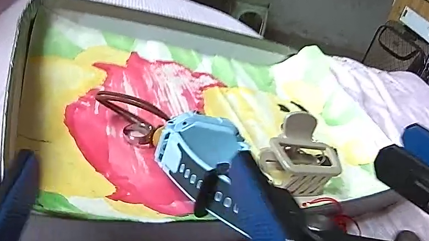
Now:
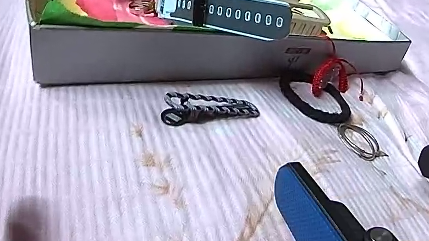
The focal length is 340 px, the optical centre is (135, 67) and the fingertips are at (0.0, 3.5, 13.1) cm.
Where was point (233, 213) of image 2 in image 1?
out of view
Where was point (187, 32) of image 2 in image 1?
[184, 221]
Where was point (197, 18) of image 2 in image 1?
[200, 205]
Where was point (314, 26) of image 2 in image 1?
[323, 177]
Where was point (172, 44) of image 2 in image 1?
[166, 229]
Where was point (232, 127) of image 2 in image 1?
out of view
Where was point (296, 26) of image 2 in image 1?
[304, 179]
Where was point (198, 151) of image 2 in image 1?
out of view
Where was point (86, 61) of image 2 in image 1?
[66, 236]
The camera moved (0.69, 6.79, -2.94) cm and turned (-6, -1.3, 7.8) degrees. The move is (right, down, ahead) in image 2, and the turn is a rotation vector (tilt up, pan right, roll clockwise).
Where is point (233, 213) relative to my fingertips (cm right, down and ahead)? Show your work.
Match in image 1: out of view, so can't triangulate
Estimated depth ≈ 11.7 cm
Right of the camera ≈ 3.7 cm
Down from the camera ≈ 5.5 cm
Offset = (right, down, depth) - fingertips = (3.7, 5.5, 11.7) - (0.0, 3.5, 13.1) = (3.7, 2.0, -1.4) cm
If I closed now, would that point be between the fingertips? maybe
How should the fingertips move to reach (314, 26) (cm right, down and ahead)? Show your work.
Match in image 1: (323, 177)
Lens distortion: too large to triangulate
Estimated depth ≈ 23.4 cm
Right of the camera ≈ 13.8 cm
Down from the camera ≈ -3.2 cm
Offset = (right, down, depth) - fingertips = (13.8, -3.2, 23.4) - (0.0, 3.5, 13.1) = (13.8, -6.7, 10.3) cm
If I closed now, would that point be between the fingertips? no
